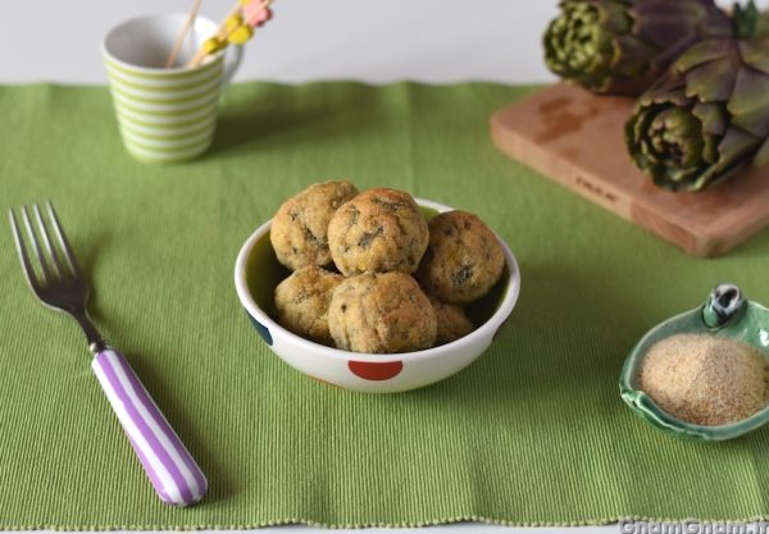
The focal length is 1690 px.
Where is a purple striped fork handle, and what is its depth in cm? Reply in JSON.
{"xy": [149, 432], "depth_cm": 63.4}
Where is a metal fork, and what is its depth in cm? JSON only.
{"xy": [105, 360], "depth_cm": 66.8}
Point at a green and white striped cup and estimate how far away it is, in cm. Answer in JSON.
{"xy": [164, 91], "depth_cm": 79.2}
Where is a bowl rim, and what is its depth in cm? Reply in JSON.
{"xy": [365, 356], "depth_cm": 61.8}
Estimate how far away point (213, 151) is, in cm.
83.1
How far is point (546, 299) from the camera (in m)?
0.727
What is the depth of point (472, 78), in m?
0.911
